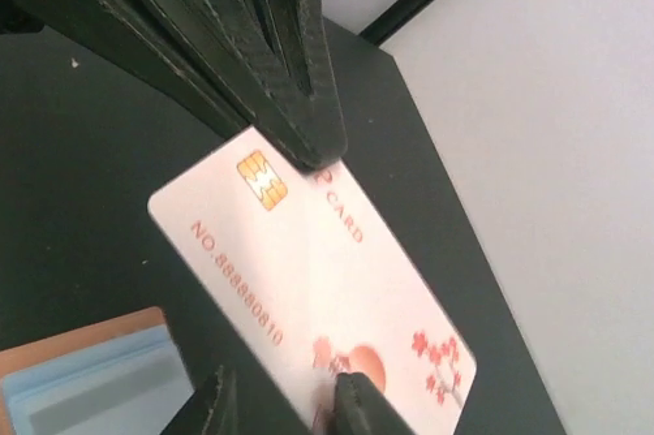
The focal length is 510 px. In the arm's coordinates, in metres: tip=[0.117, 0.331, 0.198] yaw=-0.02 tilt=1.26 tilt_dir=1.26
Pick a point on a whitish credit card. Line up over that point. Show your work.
Whitish credit card: pixel (302, 275)
Spot straight below the gripper: (285, 400)
Error right in the picture ≈ -0.002 m
Error up in the picture ≈ 0.023 m
Picture right, in the arm's axes = (cos(yaw), sin(yaw)) = (cos(-0.02), sin(-0.02)) = (1.000, -0.020)
Picture up, in the arm's axes = (-sin(yaw), cos(yaw)) = (0.020, 1.000)
Move = error right * picture right + error up * picture up = -0.002 * (1.000, -0.020) + 0.023 * (0.020, 1.000) = (-0.002, 0.023) m
New position = tip + move = (0.117, 0.331) + (-0.002, 0.023) = (0.115, 0.354) m
Distance to move = sqrt((-0.002)^2 + 0.023^2) = 0.023 m
Lined up to begin with (within 0.02 m)? 0.023 >= 0.02, so no
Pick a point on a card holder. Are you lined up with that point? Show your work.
Card holder: pixel (82, 409)
Spot straight below the gripper: (285, 400)
Error right in the picture ≈ 0.027 m (measured in the arm's xy plane; from this camera angle, the point appears left of the landing spot)
Error up in the picture ≈ 0.052 m
Picture right, in the arm's axes = (cos(yaw), sin(yaw)) = (cos(-0.02), sin(-0.02)) = (1.000, -0.020)
Picture up, in the arm's axes = (-sin(yaw), cos(yaw)) = (0.020, 1.000)
Move = error right * picture right + error up * picture up = 0.027 * (1.000, -0.020) + 0.052 * (0.020, 1.000) = (0.028, 0.051) m
New position = tip + move = (0.117, 0.331) + (0.028, 0.051) = (0.145, 0.382) m
Distance to move = sqrt(0.028^2 + 0.051^2) = 0.058 m
Lined up (within 0.02 m)? 0.058 >= 0.02, so no
